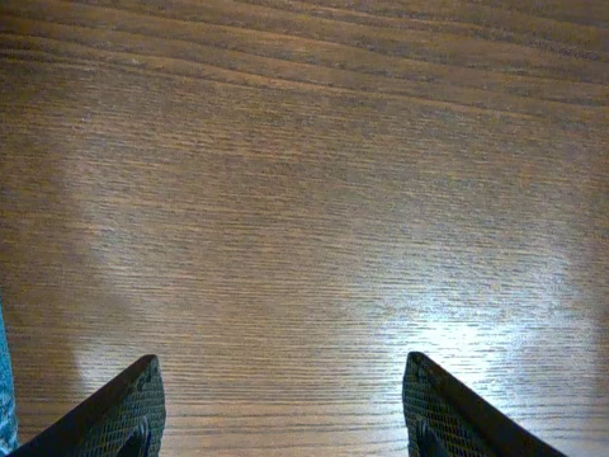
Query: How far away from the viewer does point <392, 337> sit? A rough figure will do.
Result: 18cm
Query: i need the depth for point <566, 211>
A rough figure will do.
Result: 17cm
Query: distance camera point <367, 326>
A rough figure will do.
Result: 18cm
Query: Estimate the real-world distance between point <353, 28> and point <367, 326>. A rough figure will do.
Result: 12cm
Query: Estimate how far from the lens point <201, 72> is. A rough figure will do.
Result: 14cm
